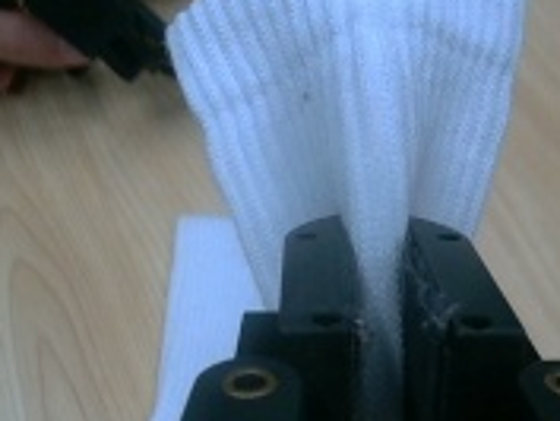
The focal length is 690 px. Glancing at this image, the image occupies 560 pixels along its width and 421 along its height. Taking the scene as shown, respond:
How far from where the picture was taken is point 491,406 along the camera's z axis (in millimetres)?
75

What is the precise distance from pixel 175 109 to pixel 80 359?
0.138 m

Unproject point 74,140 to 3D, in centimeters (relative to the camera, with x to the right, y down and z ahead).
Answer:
(-9.8, -3.3, 33.5)

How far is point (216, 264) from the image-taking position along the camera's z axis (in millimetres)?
299

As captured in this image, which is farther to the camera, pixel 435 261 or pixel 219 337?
pixel 219 337

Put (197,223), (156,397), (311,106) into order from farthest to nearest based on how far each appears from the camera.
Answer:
(197,223) → (156,397) → (311,106)

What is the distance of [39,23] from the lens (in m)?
0.312

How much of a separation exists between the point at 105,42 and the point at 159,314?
0.387ft

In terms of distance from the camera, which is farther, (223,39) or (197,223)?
(197,223)

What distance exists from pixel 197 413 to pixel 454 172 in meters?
0.080

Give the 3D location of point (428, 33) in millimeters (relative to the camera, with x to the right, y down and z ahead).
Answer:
(27, -32, 124)

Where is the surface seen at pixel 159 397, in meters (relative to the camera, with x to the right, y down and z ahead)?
(-0.046, 0.072, 0.264)

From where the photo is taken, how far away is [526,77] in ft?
1.260

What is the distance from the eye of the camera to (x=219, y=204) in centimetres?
32.0

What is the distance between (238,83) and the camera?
0.416 ft

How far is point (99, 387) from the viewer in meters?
0.265

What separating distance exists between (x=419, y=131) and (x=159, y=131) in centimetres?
23.8

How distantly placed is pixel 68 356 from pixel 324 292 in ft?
0.700

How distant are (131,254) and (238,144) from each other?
0.607ft

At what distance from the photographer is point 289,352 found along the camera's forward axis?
76mm

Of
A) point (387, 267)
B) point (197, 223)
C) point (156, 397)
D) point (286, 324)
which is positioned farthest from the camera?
point (197, 223)

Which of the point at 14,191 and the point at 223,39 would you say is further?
the point at 14,191

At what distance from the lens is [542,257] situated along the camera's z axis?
0.314 metres
